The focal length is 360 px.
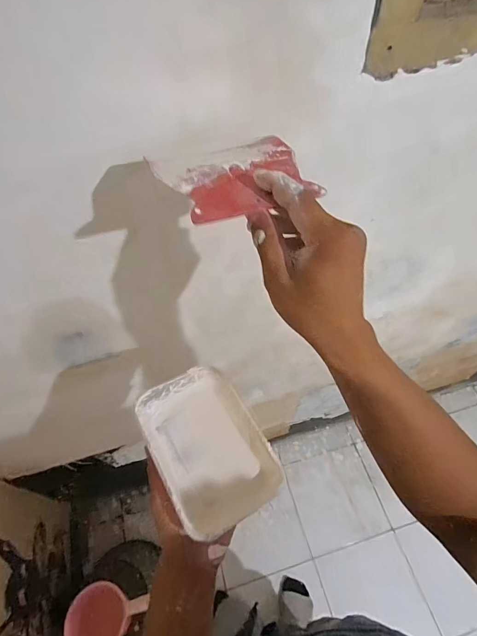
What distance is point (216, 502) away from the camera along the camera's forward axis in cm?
39.6

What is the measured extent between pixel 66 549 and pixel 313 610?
2.474 feet

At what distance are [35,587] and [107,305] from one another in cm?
83.2

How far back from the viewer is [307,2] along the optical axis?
291 millimetres

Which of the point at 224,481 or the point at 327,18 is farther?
the point at 224,481

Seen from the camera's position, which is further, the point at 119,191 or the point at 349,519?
the point at 349,519

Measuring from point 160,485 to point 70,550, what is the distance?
3.162 ft

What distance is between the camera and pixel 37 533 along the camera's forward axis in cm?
96.8

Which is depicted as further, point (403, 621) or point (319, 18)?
point (403, 621)

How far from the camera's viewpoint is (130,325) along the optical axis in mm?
562

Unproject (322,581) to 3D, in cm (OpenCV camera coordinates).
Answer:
(26.6, 82.5, 116.7)

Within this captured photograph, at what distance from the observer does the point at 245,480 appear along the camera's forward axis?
0.421 m

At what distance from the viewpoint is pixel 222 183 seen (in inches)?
10.97

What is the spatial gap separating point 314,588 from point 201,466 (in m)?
1.031

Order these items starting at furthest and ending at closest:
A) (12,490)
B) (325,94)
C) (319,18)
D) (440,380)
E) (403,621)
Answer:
(440,380) → (403,621) → (12,490) → (325,94) → (319,18)

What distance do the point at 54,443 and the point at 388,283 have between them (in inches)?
31.95

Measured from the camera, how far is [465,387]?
1.477 m

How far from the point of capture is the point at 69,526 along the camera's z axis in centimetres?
113.1

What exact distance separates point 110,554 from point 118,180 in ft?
4.080

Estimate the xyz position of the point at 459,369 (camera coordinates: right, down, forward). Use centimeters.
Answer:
(78.0, 17.8, 127.2)

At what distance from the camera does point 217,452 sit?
437 mm

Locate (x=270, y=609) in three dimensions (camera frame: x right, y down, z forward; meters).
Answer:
(0.090, 0.820, 1.057)

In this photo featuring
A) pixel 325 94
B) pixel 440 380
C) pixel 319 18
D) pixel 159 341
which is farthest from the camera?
pixel 440 380
